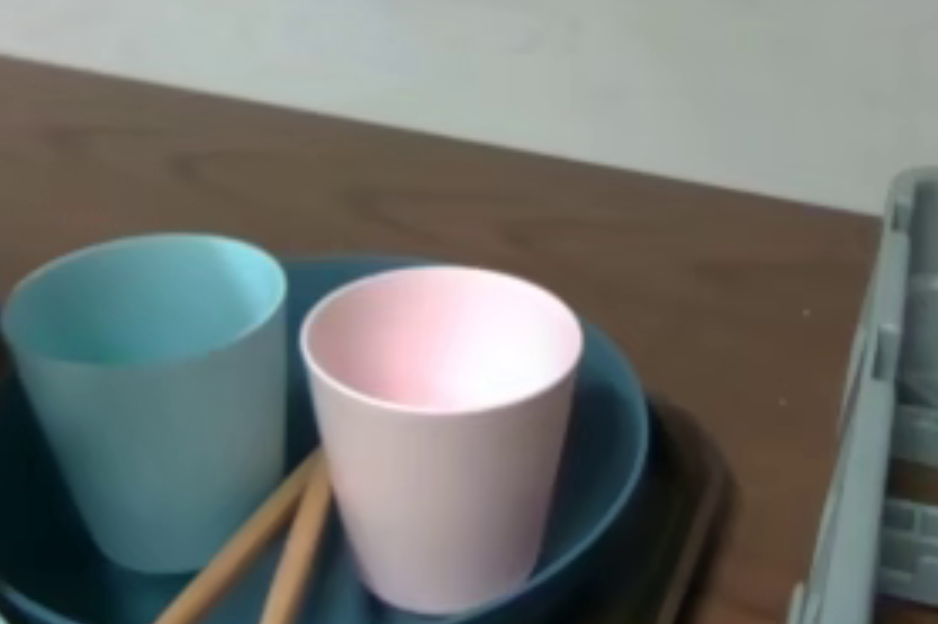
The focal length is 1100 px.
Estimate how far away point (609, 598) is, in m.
0.336
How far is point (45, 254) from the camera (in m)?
0.505
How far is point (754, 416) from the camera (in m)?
0.430
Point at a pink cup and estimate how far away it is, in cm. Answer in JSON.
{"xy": [443, 342], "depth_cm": 32.7}
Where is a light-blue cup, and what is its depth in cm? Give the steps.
Location: (150, 318)
Edges: (143, 237), (143, 571)
Apparent span = 571 - 237 = 334 px
Actual span: about 9.9 cm
Depth = focal length * actual span / apparent span = 1100 * 9.9 / 334 = 32.6 cm
